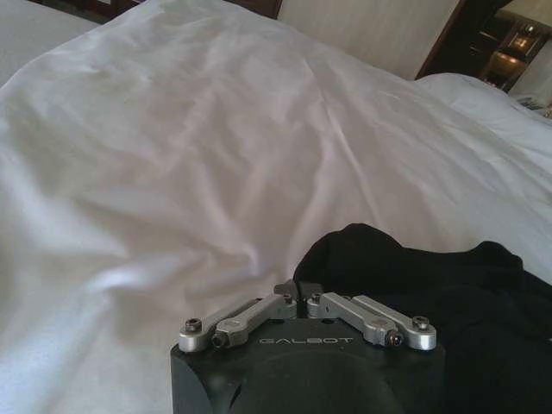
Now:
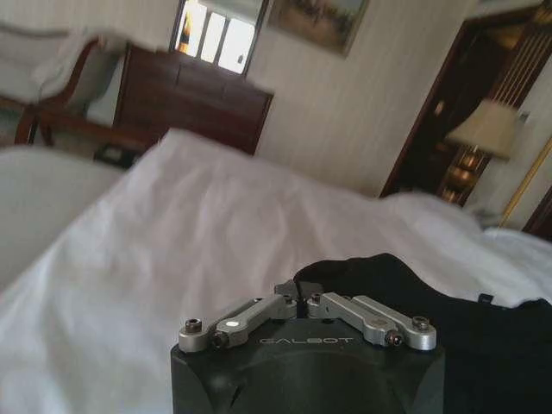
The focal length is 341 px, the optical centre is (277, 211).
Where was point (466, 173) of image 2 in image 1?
[513, 60]
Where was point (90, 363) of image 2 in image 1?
[68, 146]
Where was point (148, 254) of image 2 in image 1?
[147, 71]
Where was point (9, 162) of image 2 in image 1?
out of view
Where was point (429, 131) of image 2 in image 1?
[474, 13]
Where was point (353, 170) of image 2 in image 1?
[380, 62]
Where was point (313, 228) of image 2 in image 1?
[343, 83]
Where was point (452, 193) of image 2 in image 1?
[493, 83]
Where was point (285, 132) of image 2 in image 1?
[307, 14]
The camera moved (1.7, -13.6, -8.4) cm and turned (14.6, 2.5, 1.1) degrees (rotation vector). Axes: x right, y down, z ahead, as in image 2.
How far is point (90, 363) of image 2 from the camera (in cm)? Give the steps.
In image 1: (68, 146)
Lens distortion: small
Without the rotation = (68, 146) rotated by (-14.6, -2.5, -1.1) degrees = (50, 237)
Disparity in y = 237 - 363 = -126 px
Pixels from centre = 237 - 211 = 26 px
Depth = (focal length * move down - pixels from centre * move ahead) / disparity = (341 * (-13.6) - 26 * (-8.4)) / (-126) = (-4637.6 - (-218.4)) / (-126) = -4419.2 / (-126) = 35.1 cm
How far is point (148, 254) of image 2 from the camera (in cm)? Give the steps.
In image 1: (147, 71)
Lens distortion: small
Without the rotation = (147, 71) rotated by (-14.6, -2.5, -1.1) degrees = (137, 166)
Disparity in y = 166 - 254 = -88 px
Pixels from centre = 166 - 211 = -45 px
Depth = (focal length * move down - pixels from centre * move ahead) / disparity = (341 * (-13.6) - (-45) * (-8.4)) / (-88) = (-4637.6 - 378) / (-88) = -5015.6 / (-88) = 57.0 cm
